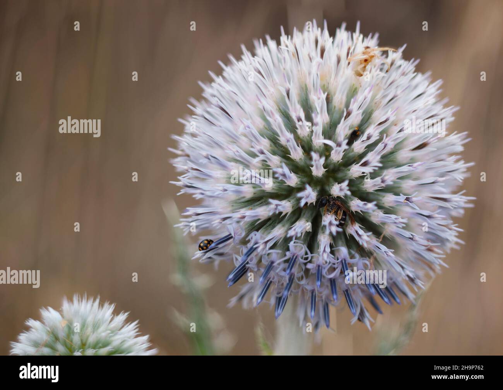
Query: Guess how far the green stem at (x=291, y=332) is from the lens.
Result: 108mm
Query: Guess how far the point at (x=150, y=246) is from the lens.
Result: 135mm
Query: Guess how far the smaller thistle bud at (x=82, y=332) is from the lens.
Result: 104mm
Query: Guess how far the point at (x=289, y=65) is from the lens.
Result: 104mm
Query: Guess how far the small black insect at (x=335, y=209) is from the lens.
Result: 97mm
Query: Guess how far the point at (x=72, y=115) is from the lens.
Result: 132mm
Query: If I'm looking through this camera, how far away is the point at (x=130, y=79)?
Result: 134mm
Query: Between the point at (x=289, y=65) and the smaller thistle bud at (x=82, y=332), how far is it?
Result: 60mm
